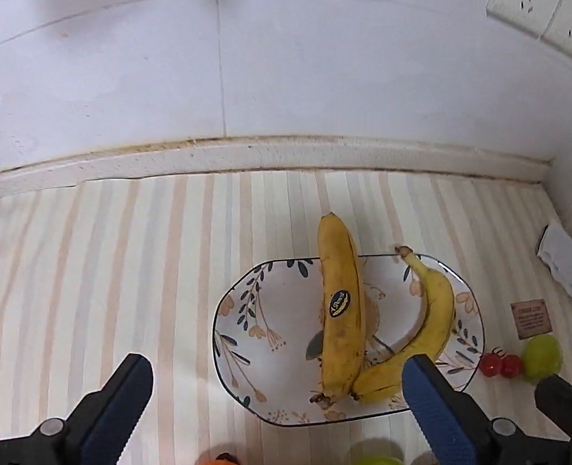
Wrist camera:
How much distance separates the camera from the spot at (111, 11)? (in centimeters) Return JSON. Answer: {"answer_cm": 22.7}
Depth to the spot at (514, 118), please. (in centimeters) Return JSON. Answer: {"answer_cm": 38.0}
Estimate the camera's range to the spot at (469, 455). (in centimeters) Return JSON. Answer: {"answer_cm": 5.8}
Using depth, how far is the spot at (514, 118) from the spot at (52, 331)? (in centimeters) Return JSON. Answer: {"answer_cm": 65.0}
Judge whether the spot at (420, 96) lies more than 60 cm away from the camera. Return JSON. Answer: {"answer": false}
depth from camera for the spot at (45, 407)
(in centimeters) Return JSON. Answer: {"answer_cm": 24.6}
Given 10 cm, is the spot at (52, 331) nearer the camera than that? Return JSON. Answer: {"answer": false}
